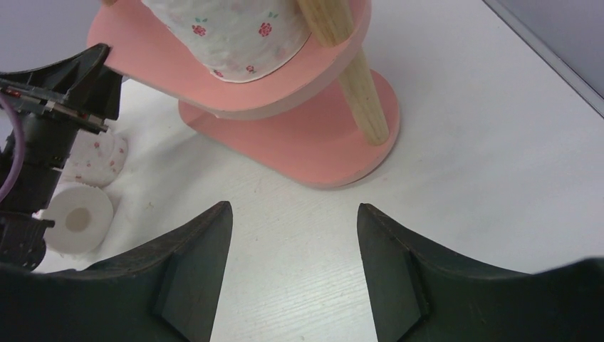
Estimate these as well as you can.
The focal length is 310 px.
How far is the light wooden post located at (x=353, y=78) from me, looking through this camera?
263 millimeters.

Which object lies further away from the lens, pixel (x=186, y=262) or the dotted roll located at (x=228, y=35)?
The dotted roll located at (x=228, y=35).

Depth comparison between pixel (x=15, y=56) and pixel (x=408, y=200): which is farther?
Pixel (x=15, y=56).

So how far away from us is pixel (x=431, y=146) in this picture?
366 millimeters.

